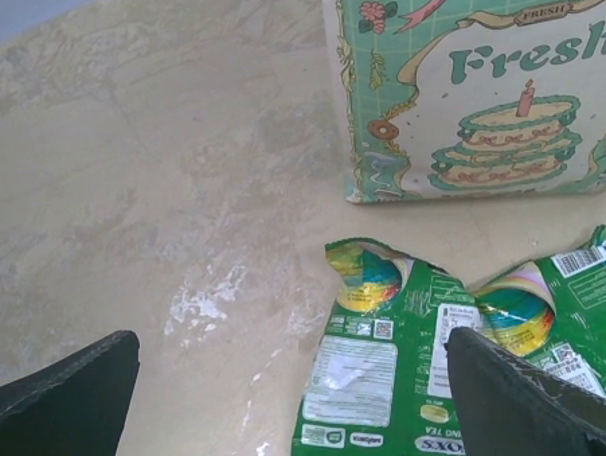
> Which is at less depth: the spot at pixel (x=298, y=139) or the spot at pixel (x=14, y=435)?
the spot at pixel (x=14, y=435)
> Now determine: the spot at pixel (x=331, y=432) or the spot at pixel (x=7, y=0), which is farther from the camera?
the spot at pixel (x=7, y=0)
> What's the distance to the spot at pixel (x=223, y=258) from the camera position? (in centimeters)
41.9 cm
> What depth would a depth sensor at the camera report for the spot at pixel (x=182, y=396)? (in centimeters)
38.2 cm
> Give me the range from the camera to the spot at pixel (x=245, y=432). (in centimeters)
36.7 cm
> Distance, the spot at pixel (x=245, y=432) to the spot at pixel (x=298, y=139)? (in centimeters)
24.0 cm
